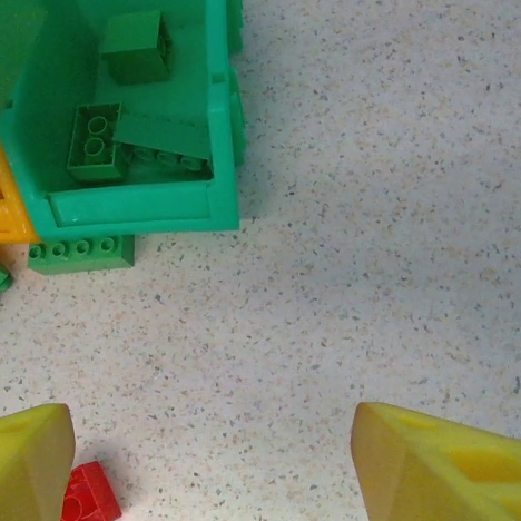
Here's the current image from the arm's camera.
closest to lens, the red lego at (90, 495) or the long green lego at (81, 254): red lego
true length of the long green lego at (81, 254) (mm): 65
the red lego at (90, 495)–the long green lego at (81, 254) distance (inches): 5
